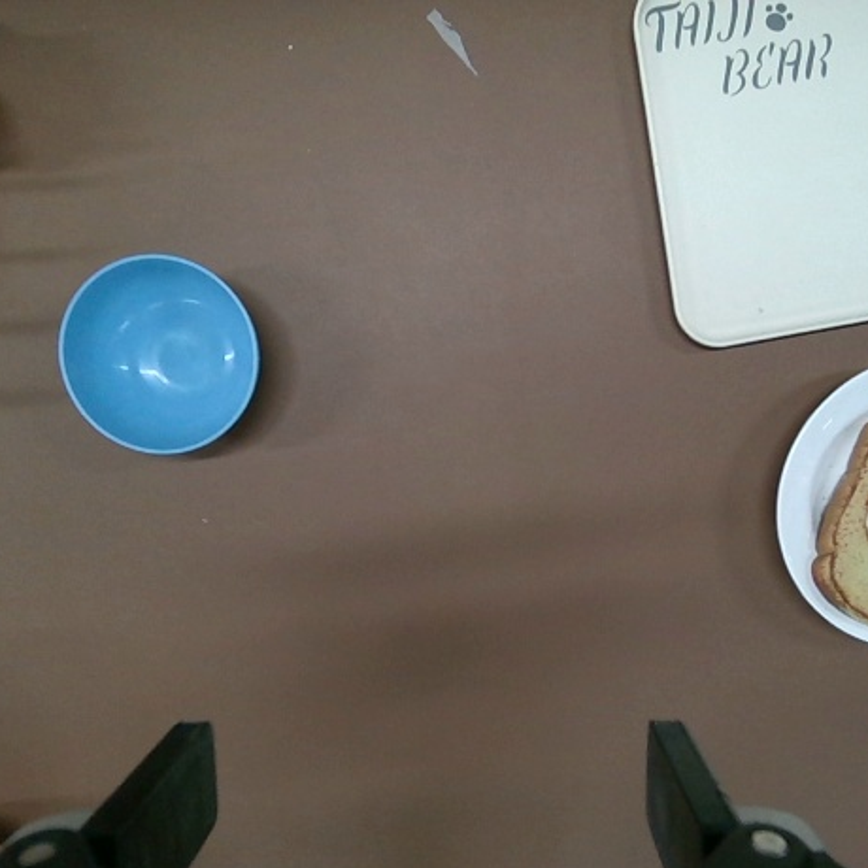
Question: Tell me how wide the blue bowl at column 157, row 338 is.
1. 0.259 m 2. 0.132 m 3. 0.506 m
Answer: 2. 0.132 m

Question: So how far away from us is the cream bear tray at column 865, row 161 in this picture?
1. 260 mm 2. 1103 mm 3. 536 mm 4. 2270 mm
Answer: 3. 536 mm

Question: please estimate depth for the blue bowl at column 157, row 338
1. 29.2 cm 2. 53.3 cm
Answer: 2. 53.3 cm

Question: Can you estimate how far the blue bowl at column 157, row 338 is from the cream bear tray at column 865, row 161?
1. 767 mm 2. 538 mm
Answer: 2. 538 mm

